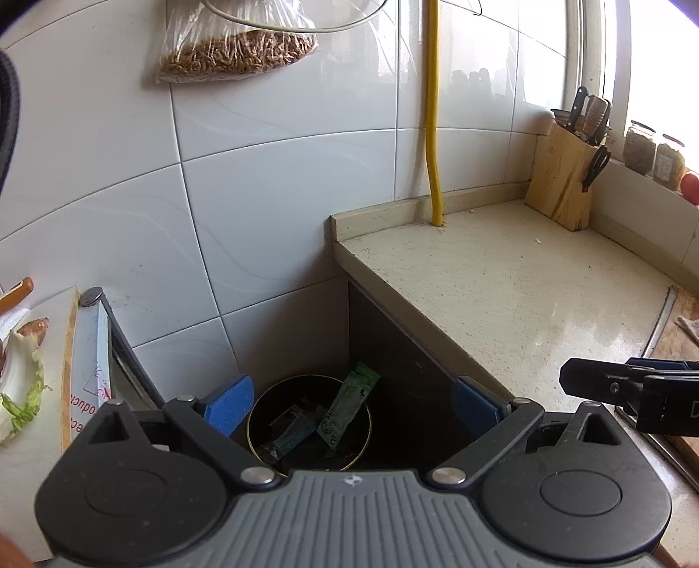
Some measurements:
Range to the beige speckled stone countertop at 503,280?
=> roughly 42.7 centimeters
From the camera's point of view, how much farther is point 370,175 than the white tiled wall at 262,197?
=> roughly 6.5 centimeters
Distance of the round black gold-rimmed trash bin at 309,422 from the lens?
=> roughly 64.4 centimeters
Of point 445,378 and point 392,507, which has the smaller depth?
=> point 392,507
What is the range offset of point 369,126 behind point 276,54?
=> roughly 15.3 centimeters
